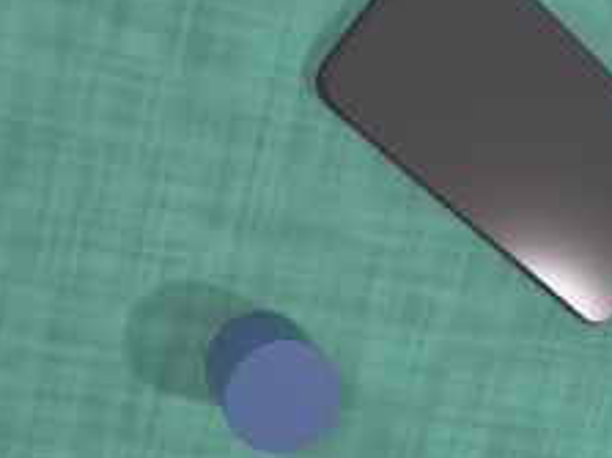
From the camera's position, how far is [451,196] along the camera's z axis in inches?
15.52

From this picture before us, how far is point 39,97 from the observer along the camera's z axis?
35.5cm

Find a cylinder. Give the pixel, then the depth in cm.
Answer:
(273,382), 36.4 cm

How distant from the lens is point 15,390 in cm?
37.4

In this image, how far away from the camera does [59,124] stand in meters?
0.358

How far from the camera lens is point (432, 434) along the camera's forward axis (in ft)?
1.392

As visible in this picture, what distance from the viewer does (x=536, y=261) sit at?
16.15 inches

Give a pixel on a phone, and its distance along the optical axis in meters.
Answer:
[514, 124], 0.395 meters
